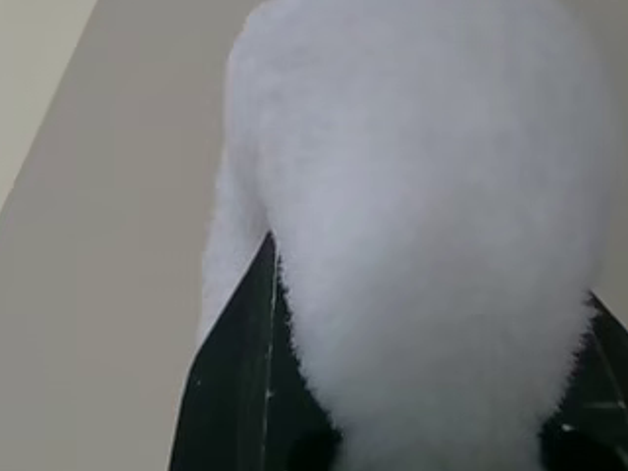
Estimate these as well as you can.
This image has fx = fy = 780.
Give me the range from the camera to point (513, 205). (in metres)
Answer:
0.062 metres
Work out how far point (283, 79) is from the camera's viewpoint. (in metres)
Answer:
0.074 metres
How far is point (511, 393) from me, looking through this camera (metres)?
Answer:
0.062 metres
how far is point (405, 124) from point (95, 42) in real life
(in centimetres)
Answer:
36.7 centimetres
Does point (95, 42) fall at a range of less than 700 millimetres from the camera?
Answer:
yes
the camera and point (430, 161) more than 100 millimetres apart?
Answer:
no
